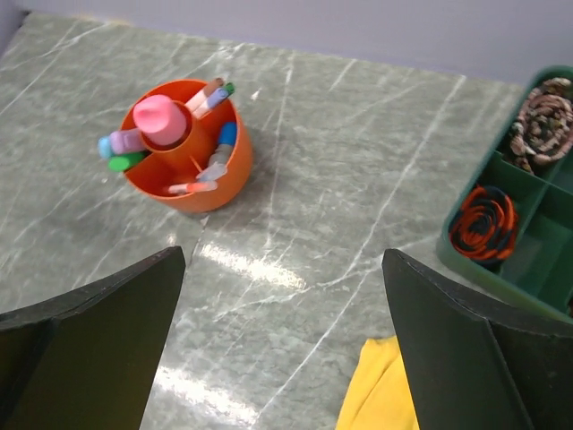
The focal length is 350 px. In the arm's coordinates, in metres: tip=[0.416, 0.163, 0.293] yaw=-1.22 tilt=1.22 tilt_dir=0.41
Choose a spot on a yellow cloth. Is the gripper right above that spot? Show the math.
Yellow cloth: at (377, 403)
Spot straight below the gripper: (334, 308)
Gap right in the picture ≈ 0.041 m
Gap up in the picture ≈ -0.096 m
Picture right, in the arm's axes = (cos(yaw), sin(yaw)) = (cos(-1.22), sin(-1.22)) = (0.344, -0.939)
Picture up, in the arm's axes = (-sin(yaw), cos(yaw)) = (0.939, 0.344)
Move = gap right × picture right + gap up × picture up = 0.041 × (0.344, -0.939) + (-0.096) × (0.939, 0.344) = (-0.076, -0.072) m
Goal = tip + move = (0.416, 0.163) + (-0.076, -0.072) = (0.340, 0.091) m
Length of the move = √((-0.076)² + (-0.072)²) = 0.105 m
Lined up (within 0.02 m)? 0.105 ≥ 0.02, so no
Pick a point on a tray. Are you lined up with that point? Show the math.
Tray: at (534, 279)
Spot straight below the gripper: (334, 308)
Gap right in the picture ≈ 0.216 m
Gap up in the picture ≈ 0.025 m
Picture right, in the arm's axes = (cos(yaw), sin(yaw)) = (cos(-1.22), sin(-1.22)) = (0.344, -0.939)
Picture up, in the arm's axes = (-sin(yaw), cos(yaw)) = (0.939, 0.344)
Move = gap right × picture right + gap up × picture up = 0.216 × (0.344, -0.939) + 0.025 × (0.939, 0.344) = (0.098, -0.194) m
Goal = tip + move = (0.416, 0.163) + (0.098, -0.194) = (0.514, -0.031) m
Length of the move = √(0.098² + (-0.194)²) = 0.217 m
Lined up (within 0.02 m)? 0.217 ≥ 0.02, so no
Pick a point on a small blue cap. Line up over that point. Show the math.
Small blue cap: at (104, 143)
Spot straight below the gripper: (334, 308)
Gap right in the picture ≈ -0.227 m
Gap up in the picture ≈ 0.161 m
Picture right, in the arm's axes = (cos(yaw), sin(yaw)) = (cos(-1.22), sin(-1.22)) = (0.344, -0.939)
Picture up, in the arm's axes = (-sin(yaw), cos(yaw)) = (0.939, 0.344)
Move = gap right × picture right + gap up × picture up = -0.227 × (0.344, -0.939) + 0.161 × (0.939, 0.344) = (0.073, 0.269) m
Goal = tip + move = (0.416, 0.163) + (0.073, 0.269) = (0.489, 0.432) m
Length of the move = √(0.073² + 0.269²) = 0.279 m
Lined up already (within 0.02 m)? 0.279 ≥ 0.02, so no
